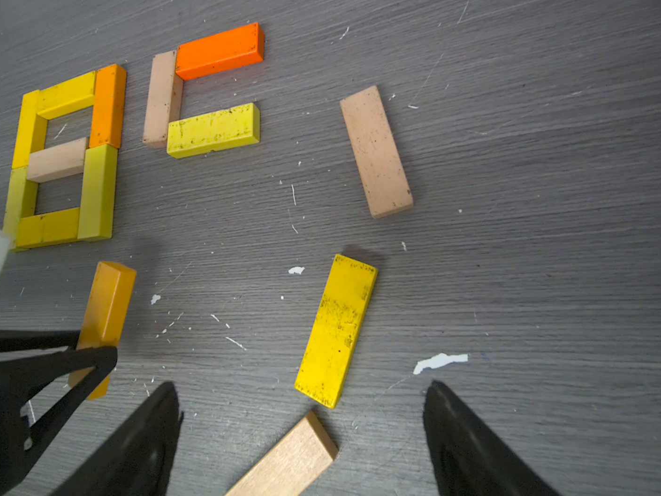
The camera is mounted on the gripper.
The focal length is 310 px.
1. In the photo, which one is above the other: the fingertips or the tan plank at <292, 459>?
The fingertips
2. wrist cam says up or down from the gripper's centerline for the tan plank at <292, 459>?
Down
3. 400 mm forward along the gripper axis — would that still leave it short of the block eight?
No
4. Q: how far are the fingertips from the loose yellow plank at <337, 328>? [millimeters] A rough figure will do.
Approximately 122 mm
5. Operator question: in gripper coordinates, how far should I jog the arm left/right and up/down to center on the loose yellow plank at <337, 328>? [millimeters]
18 mm right, 71 mm down
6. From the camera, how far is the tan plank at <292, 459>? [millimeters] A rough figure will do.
Approximately 211 mm
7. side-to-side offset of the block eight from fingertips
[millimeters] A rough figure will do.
211 mm left
